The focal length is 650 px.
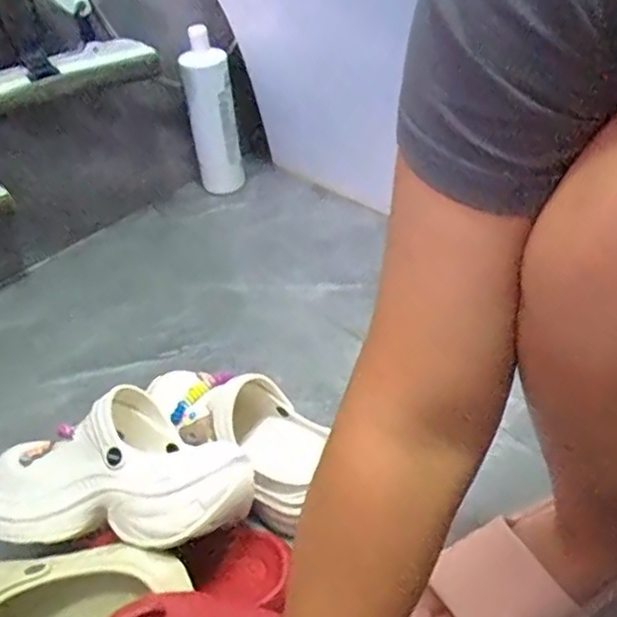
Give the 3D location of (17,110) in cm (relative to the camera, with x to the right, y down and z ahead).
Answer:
(-37.3, -25.3, 83.5)

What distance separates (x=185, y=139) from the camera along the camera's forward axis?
1144mm

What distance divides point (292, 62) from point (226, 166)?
0.671ft

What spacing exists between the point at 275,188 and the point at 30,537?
750 millimetres

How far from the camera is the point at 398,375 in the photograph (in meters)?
0.33

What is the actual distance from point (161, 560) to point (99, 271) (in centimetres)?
59.7

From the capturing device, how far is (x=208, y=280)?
1.00m

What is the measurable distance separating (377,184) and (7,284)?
0.62 meters

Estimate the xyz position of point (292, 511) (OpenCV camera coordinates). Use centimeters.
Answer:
(-1.5, 19.3, 62.1)

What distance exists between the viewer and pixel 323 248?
101.6 cm

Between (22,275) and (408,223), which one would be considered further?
(22,275)

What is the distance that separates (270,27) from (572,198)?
88.2 centimetres

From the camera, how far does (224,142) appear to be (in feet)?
3.56

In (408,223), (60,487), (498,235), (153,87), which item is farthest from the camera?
(153,87)

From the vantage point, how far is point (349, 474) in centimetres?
34.0

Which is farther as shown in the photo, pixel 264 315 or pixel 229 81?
pixel 229 81

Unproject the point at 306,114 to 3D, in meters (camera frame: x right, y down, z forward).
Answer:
(-0.003, -0.336, 1.129)

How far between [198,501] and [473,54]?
0.40 metres

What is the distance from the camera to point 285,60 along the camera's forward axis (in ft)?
3.52

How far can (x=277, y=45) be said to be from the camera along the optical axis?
41.30 inches

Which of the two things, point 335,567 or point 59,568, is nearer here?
point 335,567

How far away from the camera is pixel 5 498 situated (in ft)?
1.92

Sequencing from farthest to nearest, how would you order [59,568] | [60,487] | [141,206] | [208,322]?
[141,206]
[208,322]
[60,487]
[59,568]
